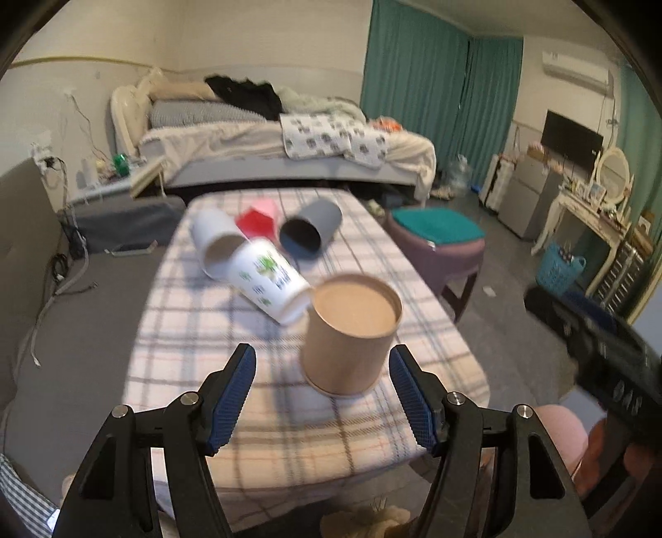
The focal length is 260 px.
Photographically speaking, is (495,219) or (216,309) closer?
(216,309)

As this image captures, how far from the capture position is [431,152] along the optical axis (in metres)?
1.509

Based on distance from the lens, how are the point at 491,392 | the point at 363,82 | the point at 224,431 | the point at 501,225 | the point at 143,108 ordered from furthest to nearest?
the point at 363,82 → the point at 501,225 → the point at 143,108 → the point at 491,392 → the point at 224,431

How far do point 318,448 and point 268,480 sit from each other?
0.169 ft

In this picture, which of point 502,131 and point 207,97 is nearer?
point 207,97

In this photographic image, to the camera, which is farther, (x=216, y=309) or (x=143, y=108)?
(x=143, y=108)

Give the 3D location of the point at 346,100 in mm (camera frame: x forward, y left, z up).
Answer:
(1791, -214, 1586)

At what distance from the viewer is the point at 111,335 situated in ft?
1.444

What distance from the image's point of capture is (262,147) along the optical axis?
131.0 centimetres

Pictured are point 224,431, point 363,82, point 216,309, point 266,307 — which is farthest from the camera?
point 363,82

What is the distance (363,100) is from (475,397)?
10.690 feet

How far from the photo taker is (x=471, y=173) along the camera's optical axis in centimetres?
239.2

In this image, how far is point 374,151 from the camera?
1440 mm

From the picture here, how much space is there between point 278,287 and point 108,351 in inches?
19.06

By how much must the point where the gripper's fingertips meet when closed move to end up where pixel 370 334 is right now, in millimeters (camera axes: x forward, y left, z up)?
(52, -36, -2)

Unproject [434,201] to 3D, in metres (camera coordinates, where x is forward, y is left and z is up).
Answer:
(2.216, -1.095, 0.800)

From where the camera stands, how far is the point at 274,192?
0.594 meters

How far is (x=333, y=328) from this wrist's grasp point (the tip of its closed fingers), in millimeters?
48

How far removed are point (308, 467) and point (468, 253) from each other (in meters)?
0.640

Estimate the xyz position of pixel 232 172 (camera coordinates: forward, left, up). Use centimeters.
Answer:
(133.5, 52.1, 65.2)

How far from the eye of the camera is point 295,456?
0.175 metres

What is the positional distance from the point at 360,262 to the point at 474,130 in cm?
367.4

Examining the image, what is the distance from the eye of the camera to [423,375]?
8.6 cm

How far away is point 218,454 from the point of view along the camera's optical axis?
0.165m

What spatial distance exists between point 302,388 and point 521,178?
272.5 cm

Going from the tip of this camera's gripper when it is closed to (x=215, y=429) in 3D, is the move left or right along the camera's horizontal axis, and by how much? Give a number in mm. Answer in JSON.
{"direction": "left", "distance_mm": 32}

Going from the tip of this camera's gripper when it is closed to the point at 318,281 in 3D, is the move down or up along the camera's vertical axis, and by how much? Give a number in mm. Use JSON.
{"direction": "up", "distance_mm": 38}
